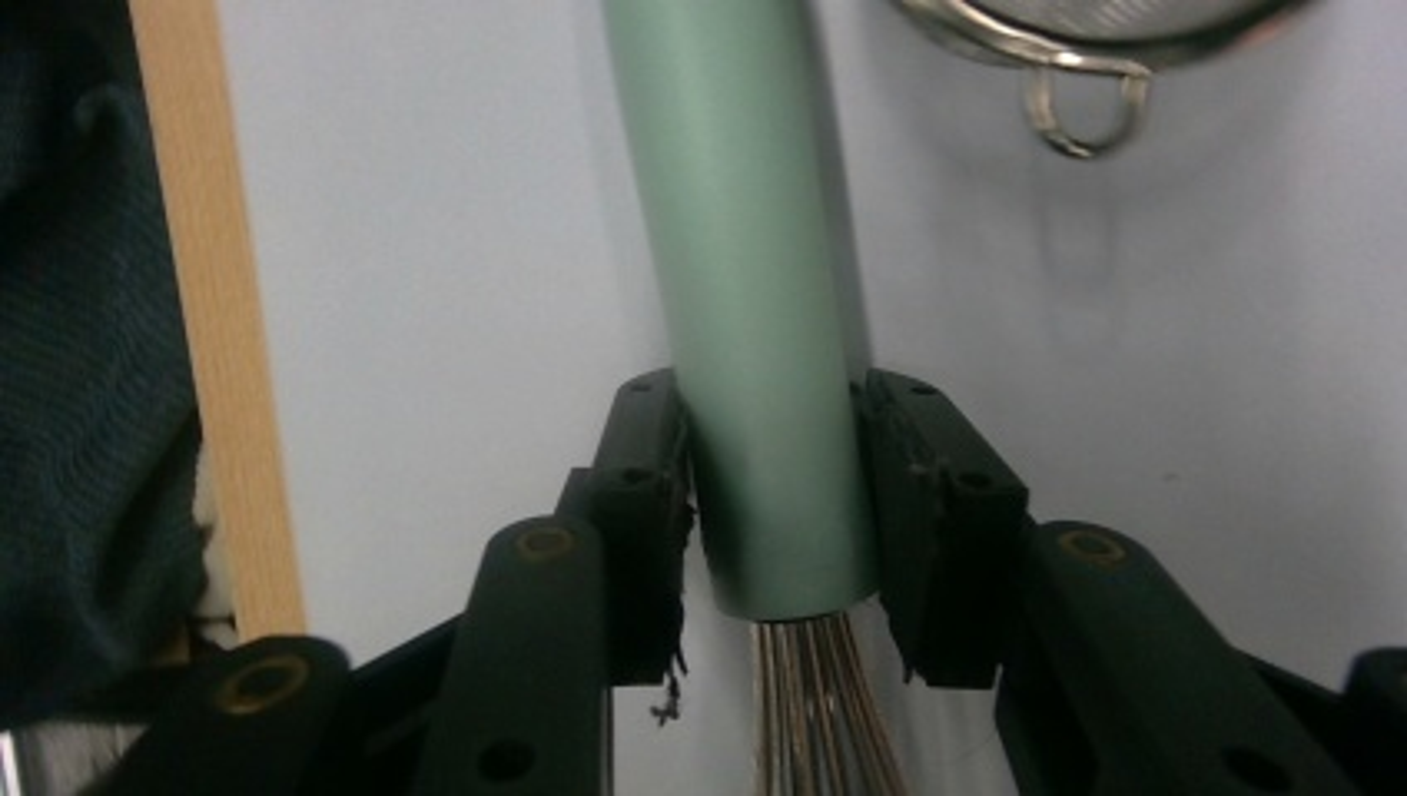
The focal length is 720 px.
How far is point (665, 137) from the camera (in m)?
0.085
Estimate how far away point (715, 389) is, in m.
0.087
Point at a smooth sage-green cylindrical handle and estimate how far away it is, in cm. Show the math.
Location: (725, 107)
Edges: (668, 316), (834, 284)
Size in pixels = √((834 − 668)² + (316 − 284)²) = 169 px
Actual size ≈ 2.1 cm
Depth = focal length × actual size / size in pixels = 720 × 2.1 / 169 = 8.9 cm
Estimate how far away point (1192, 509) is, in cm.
10.8
